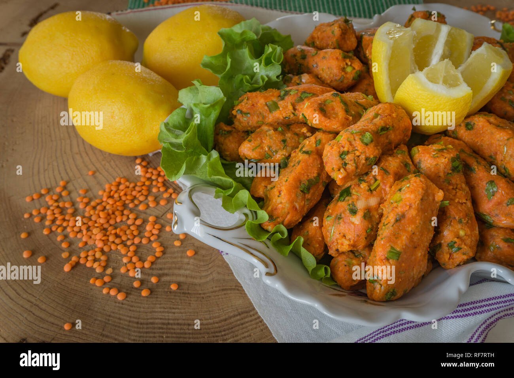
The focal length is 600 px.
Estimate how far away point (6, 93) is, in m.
0.682
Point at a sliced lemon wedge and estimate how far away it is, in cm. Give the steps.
Position in the image: (390, 61)
Edges: (385, 101), (395, 24)
Apparent size = √((395 - 385)² + (101 - 24)²) = 78 px
True size ≈ 6.0 cm
Depth = focal length · true size / apparent size = 600 · 6.0 / 78 = 46.2 cm
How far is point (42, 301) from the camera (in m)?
0.509
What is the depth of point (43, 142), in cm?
63.2
